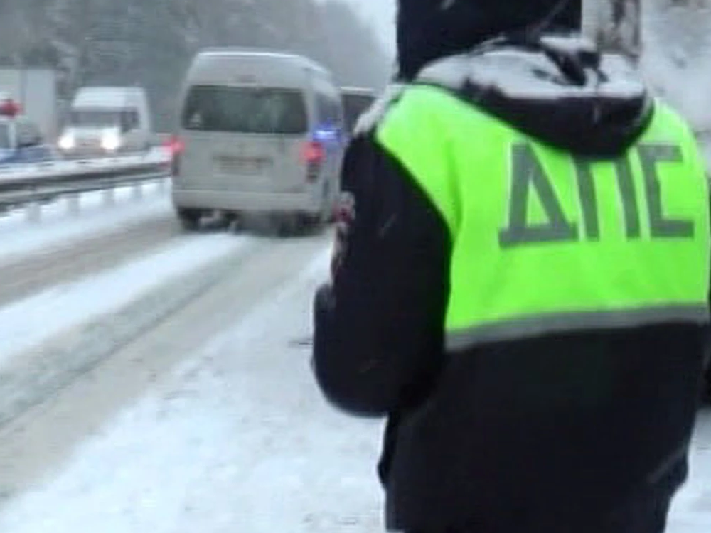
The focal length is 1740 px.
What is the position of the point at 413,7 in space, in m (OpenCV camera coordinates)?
(0.09, -0.39, 2.64)

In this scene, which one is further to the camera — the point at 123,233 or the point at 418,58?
the point at 123,233

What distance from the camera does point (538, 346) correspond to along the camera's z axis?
2.45 m

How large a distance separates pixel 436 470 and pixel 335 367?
0.21 m

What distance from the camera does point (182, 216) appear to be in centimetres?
2598

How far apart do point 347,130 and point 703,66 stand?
2100 cm

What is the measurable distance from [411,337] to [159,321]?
38.8 ft

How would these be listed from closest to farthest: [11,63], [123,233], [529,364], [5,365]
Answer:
1. [529,364]
2. [5,365]
3. [123,233]
4. [11,63]

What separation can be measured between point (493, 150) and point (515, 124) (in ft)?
0.19

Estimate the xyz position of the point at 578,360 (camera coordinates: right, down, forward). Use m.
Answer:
(0.32, 0.14, 2.48)

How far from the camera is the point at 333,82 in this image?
3047 centimetres

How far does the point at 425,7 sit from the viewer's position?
262 centimetres

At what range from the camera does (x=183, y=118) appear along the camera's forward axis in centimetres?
2555

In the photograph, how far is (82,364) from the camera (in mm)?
11542

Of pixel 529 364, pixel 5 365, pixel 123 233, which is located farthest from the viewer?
pixel 123 233

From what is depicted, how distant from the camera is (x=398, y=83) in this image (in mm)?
2653

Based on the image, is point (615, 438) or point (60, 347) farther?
point (60, 347)

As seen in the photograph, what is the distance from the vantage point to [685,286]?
2.60 meters

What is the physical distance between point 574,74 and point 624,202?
0.21m

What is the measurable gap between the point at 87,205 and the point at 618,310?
29.5 meters

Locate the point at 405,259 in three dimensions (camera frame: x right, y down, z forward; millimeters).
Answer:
(69, -9, 2405)

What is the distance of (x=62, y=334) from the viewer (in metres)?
13.1

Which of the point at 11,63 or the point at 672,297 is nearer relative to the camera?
the point at 672,297
